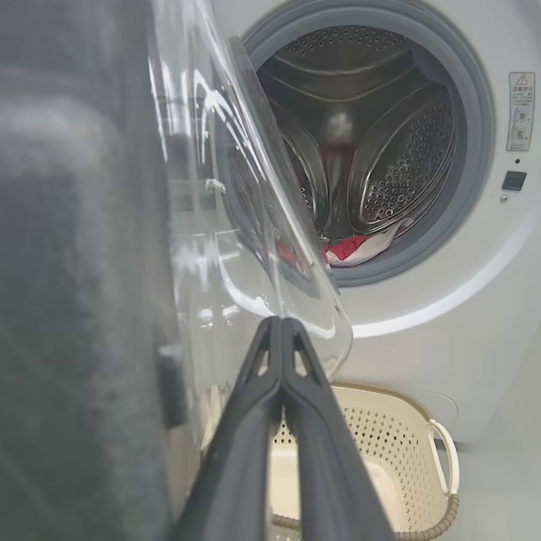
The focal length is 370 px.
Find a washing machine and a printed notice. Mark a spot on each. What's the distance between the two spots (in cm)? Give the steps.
Washing machine: pixel (472, 96), depth ~ 36.2 cm
Printed notice: pixel (519, 80), depth ~ 34.9 cm
Gap across the image ~ 4.1 cm
Depth gap = 36.2 - 34.9 = 1.3 cm
Distance = sqrt(gap across the image**2 + depth gap**2) = sqrt(4.1**2 + 1.3**2) = 4.3 cm
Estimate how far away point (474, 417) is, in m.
0.584
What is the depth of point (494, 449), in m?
0.615
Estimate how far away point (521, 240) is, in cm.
41.8
